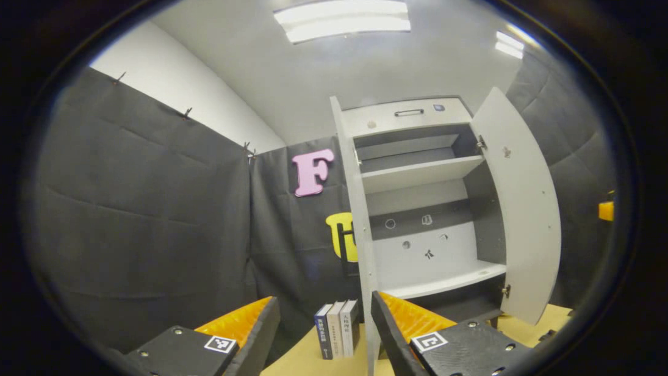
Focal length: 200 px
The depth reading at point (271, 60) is 5.7 feet.
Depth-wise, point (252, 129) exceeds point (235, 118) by 1.0 feet.
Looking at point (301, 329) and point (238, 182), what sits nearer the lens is point (301, 329).
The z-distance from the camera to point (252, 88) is 6.9 feet.
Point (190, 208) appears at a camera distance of 2.6 feet.
